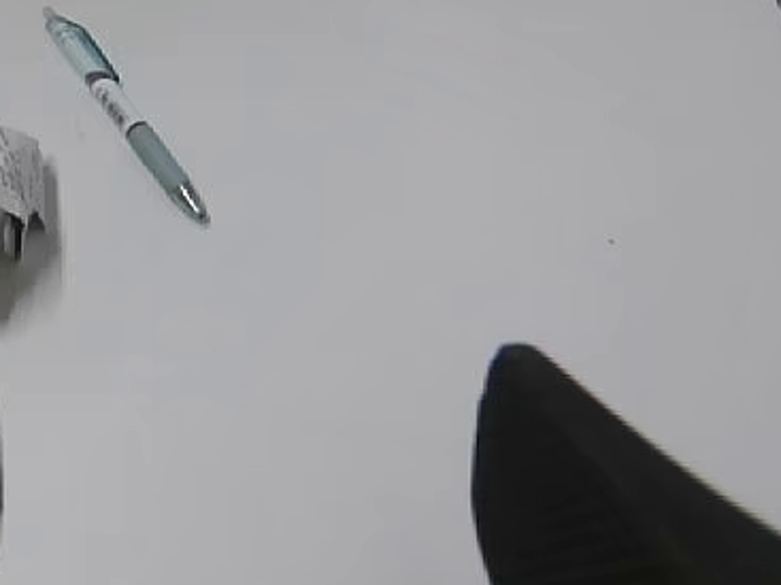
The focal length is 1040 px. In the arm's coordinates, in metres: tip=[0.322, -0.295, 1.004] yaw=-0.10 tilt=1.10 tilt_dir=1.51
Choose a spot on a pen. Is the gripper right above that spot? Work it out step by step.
Pen: pixel (73, 39)
Going straight down, the gripper lands: below the picture
Gap right in the picture ≈ -0.087 m
Gap up in the picture ≈ 0.306 m
Picture right, in the arm's axes = (cos(yaw), sin(yaw)) = (cos(-0.10), sin(-0.10)) = (0.995, -0.100)
Picture up, in the arm's axes = (-sin(yaw), cos(yaw)) = (0.100, 0.995)
Move = gap right × picture right + gap up × picture up = -0.087 × (0.995, -0.100) + 0.306 × (0.100, 0.995) = (-0.056, 0.313) m
Target = tip + move = (0.322, -0.295) + (-0.056, 0.313) = (0.266, 0.018) m
Distance to move = √((-0.056)² + 0.313²) = 0.318 m
Lined up (within 0.02 m)? 0.318 ≥ 0.02, so no
